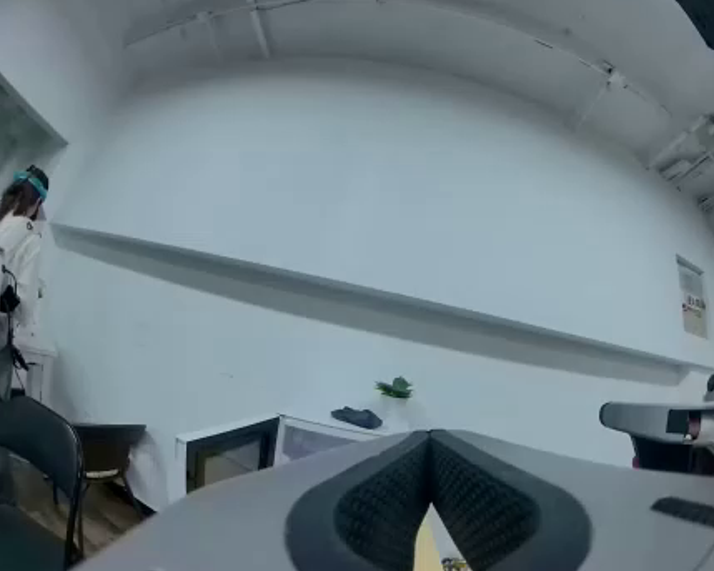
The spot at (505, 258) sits 37.4in from the camera.
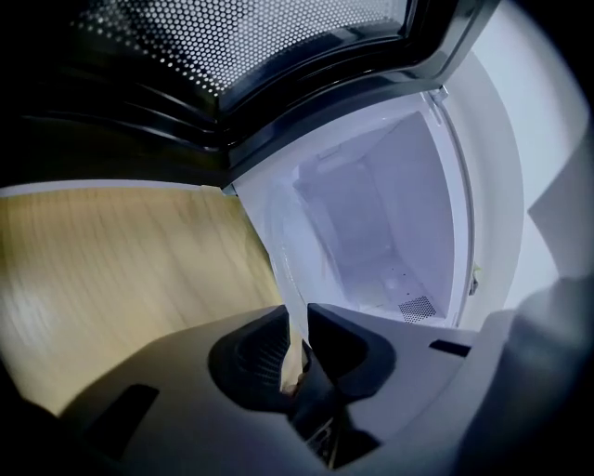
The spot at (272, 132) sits 3.7in from the camera.
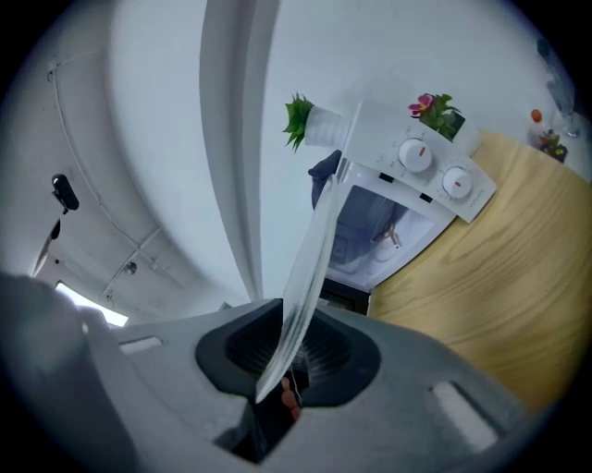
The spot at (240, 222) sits 32.8in from the camera.
